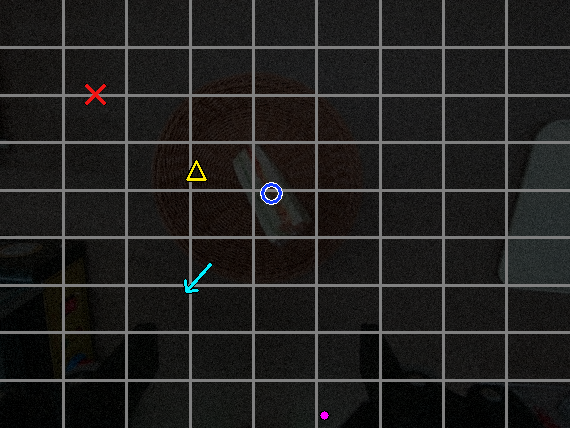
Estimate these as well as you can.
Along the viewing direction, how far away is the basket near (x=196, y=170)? 20.5 inches
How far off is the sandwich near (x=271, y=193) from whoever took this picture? 17.4 inches
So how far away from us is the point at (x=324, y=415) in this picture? 25.3 inches
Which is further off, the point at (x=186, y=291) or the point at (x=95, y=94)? the point at (x=186, y=291)
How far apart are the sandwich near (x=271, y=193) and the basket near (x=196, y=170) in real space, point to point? 5.8 inches
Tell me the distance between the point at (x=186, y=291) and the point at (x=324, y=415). 13.8 inches
